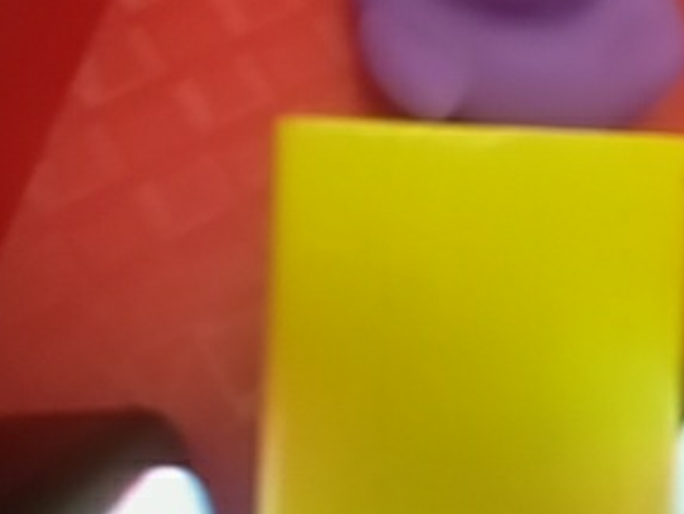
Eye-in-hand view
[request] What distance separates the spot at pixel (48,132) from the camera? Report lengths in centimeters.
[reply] 7.9 centimeters
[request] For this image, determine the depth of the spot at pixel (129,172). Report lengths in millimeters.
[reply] 77 millimeters
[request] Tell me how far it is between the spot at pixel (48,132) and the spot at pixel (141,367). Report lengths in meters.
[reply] 0.025 meters
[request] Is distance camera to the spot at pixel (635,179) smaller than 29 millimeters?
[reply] nope
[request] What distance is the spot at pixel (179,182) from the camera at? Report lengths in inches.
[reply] 3.0 inches
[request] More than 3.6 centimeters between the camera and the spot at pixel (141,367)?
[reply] yep
